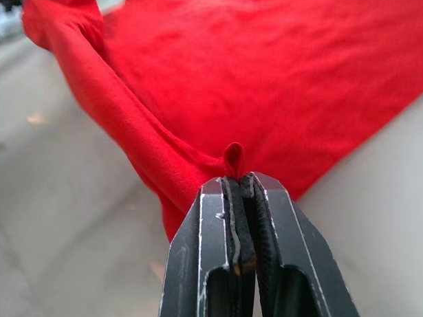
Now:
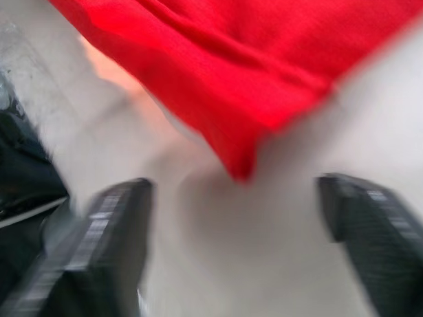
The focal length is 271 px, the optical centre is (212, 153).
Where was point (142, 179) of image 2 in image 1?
on the gripper
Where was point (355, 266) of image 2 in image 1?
on the gripper
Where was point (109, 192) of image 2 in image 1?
on the gripper
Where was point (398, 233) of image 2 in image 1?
on the gripper
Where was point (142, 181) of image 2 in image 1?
on the gripper
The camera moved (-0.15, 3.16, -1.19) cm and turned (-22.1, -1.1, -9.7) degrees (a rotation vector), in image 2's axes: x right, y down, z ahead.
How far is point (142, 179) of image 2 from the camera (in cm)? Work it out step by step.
Same point in image 1: it moves with the camera, so can't triangulate
Depth: about 9.0 cm
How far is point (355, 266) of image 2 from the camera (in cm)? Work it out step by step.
Same point in image 1: it moves with the camera, so can't triangulate
Depth: about 8.0 cm
